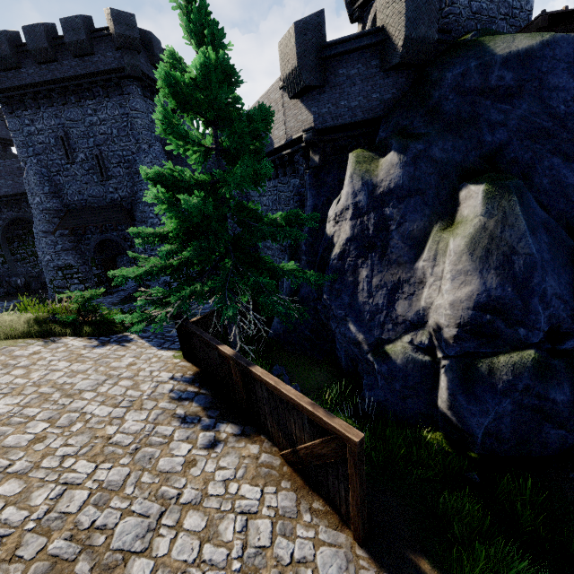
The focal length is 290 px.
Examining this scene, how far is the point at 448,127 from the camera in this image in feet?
28.0

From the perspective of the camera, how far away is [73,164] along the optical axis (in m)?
20.3

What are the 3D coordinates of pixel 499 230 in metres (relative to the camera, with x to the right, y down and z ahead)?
(5.11, -1.35, 6.92)

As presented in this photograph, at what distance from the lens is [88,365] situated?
303 inches

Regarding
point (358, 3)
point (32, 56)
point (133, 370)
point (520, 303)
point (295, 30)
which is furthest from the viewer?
point (32, 56)

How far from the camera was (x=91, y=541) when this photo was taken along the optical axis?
3867 millimetres

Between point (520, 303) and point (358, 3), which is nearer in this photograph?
point (520, 303)

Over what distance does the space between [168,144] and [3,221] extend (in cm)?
1763

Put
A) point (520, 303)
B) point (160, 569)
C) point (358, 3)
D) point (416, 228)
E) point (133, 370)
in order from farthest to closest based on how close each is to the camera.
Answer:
point (358, 3), point (416, 228), point (133, 370), point (520, 303), point (160, 569)

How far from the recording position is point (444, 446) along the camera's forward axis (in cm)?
668

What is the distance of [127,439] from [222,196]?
619 cm

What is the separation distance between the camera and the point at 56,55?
1784cm

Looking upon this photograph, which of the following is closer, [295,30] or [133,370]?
[133,370]

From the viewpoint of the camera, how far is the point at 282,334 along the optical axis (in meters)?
12.1

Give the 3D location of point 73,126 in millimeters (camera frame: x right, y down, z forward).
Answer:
(-14473, -10877, 19500)

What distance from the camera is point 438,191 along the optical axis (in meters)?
8.15

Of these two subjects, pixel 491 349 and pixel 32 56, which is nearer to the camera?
pixel 491 349

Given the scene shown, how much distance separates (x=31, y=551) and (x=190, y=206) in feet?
19.0

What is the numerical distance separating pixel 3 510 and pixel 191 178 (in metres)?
6.82

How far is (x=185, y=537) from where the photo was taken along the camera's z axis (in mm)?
4047

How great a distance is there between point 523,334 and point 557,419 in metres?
1.95

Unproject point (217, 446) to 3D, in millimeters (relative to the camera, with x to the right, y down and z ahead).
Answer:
(-1328, 3042, 5484)

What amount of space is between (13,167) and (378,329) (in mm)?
31223
